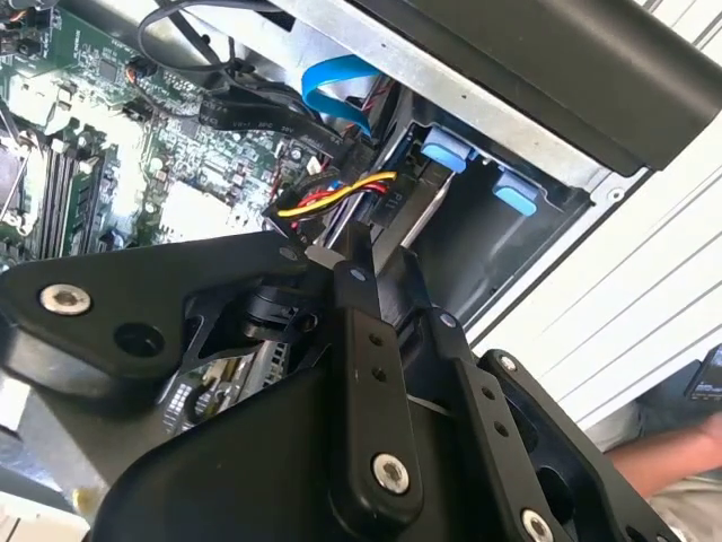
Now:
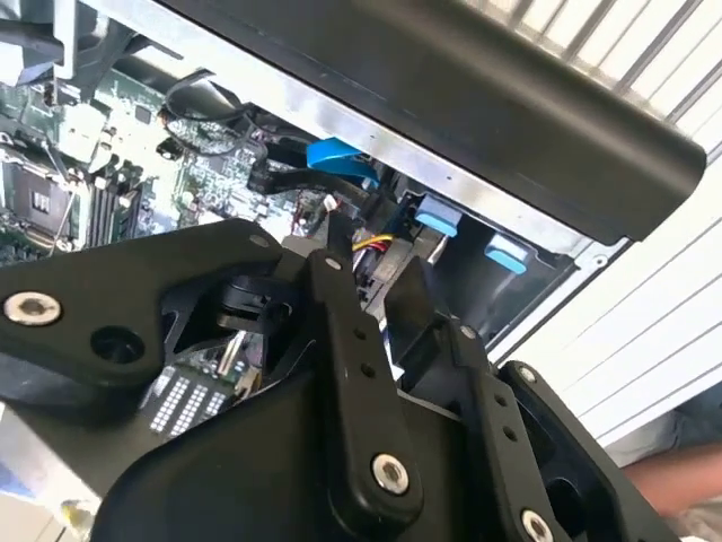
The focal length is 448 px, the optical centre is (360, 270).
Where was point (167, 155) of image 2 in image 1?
[135, 115]
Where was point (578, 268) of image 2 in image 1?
[593, 204]
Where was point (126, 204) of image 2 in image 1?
[87, 171]
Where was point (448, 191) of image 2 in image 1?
[462, 113]
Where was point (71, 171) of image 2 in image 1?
[23, 133]
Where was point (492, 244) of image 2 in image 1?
[500, 184]
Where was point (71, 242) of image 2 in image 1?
[21, 216]
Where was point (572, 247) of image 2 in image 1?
[588, 180]
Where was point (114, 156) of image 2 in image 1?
[73, 119]
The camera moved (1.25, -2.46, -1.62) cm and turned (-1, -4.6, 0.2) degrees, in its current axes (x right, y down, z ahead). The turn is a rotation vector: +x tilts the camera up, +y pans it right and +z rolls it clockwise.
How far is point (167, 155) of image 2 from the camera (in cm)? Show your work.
In image 1: (135, 115)
Lens distortion: small
Corrected for the turn = (135, 115) rotated by (1, 4.6, -0.2) degrees = (177, 113)
Parallax in y = 113 - 155 = -42 px
Pixels from centre = 113 - 270 = -157 px
Depth = (focal length * move down - pixels from centre * move ahead) / parallax = (448 * (-2.46) - (-157) * (-1.62)) / (-42) = (-1102.08 - 254.34) / (-42) = -1356.42 / (-42) = 32.3 cm
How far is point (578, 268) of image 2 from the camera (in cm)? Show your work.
In image 1: (593, 204)
Lens distortion: small
Corrected for the turn = (593, 204) rotated by (1, 4.6, -0.2) degrees = (641, 192)
Parallax in y = 192 - 268 = -76 px
Pixels from centre = 192 - 270 = -78 px
Depth = (focal length * move down - pixels from centre * move ahead) / parallax = (448 * (-2.46) - (-78) * (-1.62)) / (-76) = (-1102.08 - 126.36) / (-76) = -1228.44 / (-76) = 16.2 cm
